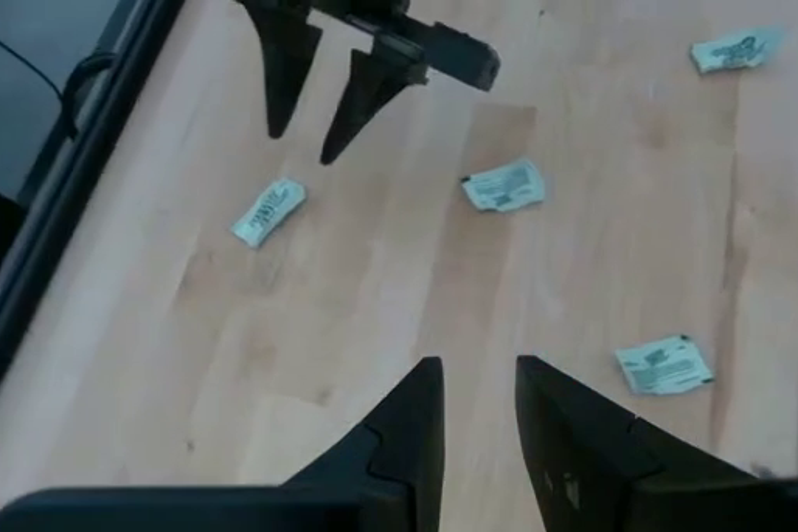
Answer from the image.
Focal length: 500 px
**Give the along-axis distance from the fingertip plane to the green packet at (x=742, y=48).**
~311 mm

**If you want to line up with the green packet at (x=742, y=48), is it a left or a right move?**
Right

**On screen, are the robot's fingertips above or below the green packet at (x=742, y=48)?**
Below

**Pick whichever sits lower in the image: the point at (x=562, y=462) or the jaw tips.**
The point at (x=562, y=462)

